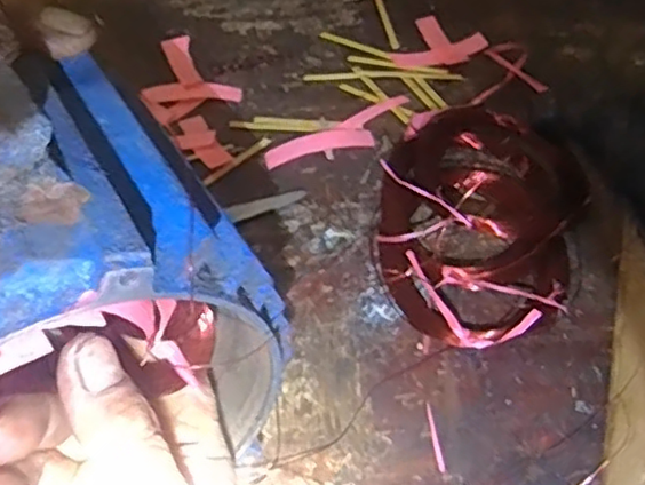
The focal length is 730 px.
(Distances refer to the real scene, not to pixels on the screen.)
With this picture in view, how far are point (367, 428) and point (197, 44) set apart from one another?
34.4cm

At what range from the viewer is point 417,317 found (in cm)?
37.3

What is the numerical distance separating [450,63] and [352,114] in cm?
9.3

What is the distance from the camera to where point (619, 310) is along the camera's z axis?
0.354 m

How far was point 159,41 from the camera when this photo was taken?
564 millimetres

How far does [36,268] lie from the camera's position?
0.682ft

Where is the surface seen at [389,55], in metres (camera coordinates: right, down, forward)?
(0.049, -0.137, 0.538)

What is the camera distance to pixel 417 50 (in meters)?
0.541

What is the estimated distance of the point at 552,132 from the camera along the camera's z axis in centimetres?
43.9

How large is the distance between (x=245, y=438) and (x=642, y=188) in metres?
0.250

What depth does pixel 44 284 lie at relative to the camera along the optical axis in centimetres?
20.9

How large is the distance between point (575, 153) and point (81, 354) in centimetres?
30.7

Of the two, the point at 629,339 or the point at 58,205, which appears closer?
the point at 58,205

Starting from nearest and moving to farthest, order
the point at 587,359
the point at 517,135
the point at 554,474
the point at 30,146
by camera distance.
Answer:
the point at 30,146, the point at 554,474, the point at 587,359, the point at 517,135

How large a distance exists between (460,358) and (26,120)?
0.747 feet

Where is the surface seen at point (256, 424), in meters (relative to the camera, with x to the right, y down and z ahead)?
(-0.027, 0.075, 0.302)

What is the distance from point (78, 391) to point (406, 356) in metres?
0.172

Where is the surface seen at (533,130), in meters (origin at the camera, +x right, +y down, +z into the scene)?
(0.130, -0.069, 0.443)

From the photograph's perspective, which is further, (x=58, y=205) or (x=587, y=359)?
(x=587, y=359)

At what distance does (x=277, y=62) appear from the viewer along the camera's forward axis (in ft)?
1.786

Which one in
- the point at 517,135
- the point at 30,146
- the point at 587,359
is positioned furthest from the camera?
the point at 517,135

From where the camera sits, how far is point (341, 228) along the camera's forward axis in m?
0.427

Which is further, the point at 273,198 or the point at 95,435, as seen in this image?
the point at 273,198
